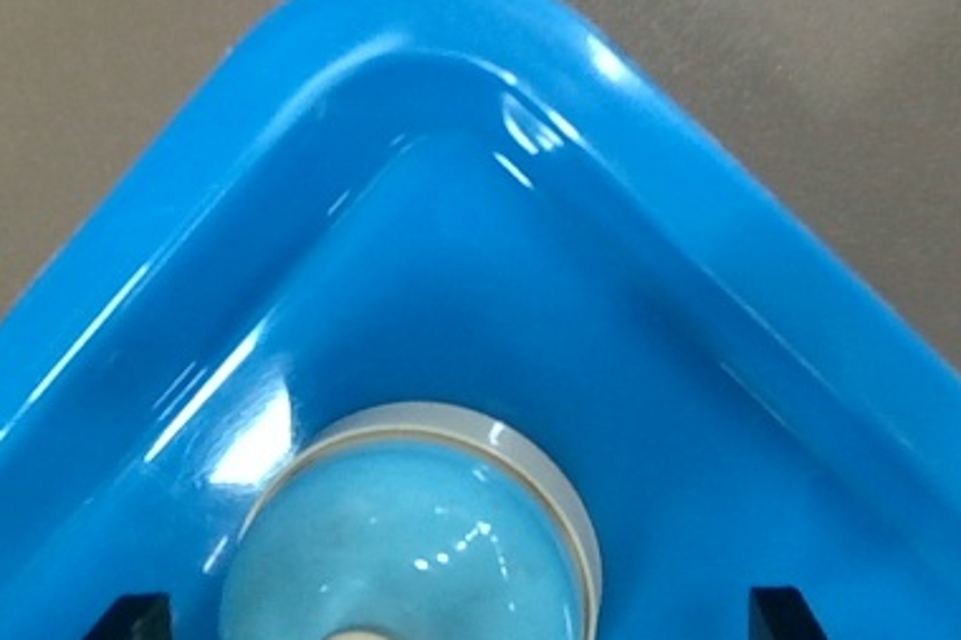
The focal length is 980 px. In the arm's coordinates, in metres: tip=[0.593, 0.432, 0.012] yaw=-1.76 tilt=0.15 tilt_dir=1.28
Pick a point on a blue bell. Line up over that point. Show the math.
Blue bell: pixel (408, 610)
Where the gripper would land: (459, 608)
Error right in the picture ≈ -0.003 m
Error up in the picture ≈ 0.010 m
Picture right, in the arm's axes = (cos(yaw), sin(yaw)) = (cos(-1.76), sin(-1.76)) = (-0.188, -0.982)
Picture up, in the arm's axes = (-sin(yaw), cos(yaw)) = (0.982, -0.188)
Move = error right * picture right + error up * picture up = -0.003 * (-0.188, -0.982) + 0.010 * (0.982, -0.188) = (0.010, 0.001) m
Target = tip + move = (0.593, 0.432) + (0.010, 0.001) = (0.603, 0.433) m
Length of the move = sqrt(0.010^2 + 0.001^2) = 0.010 m
Already lined up (within 0.02 m)? 0.010 < 0.02, so yes
